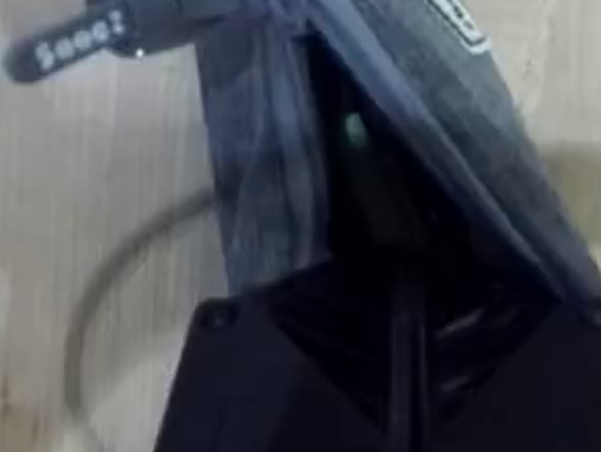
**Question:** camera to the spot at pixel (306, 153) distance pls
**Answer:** The camera is separated from the spot at pixel (306, 153) by 181 millimeters.

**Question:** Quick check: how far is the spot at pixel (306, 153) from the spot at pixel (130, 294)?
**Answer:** The direct distance between the spot at pixel (306, 153) and the spot at pixel (130, 294) works out to 111 millimeters.

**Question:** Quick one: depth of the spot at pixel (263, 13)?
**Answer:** Along the camera's viewing axis, the spot at pixel (263, 13) is 175 millimeters out.

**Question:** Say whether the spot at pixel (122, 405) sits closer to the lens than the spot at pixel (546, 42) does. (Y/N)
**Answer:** N

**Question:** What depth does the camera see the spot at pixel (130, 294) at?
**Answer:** The camera is separated from the spot at pixel (130, 294) by 266 millimeters.

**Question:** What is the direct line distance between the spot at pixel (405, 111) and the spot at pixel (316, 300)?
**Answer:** Going straight from the spot at pixel (405, 111) to the spot at pixel (316, 300) covers 47 millimeters.

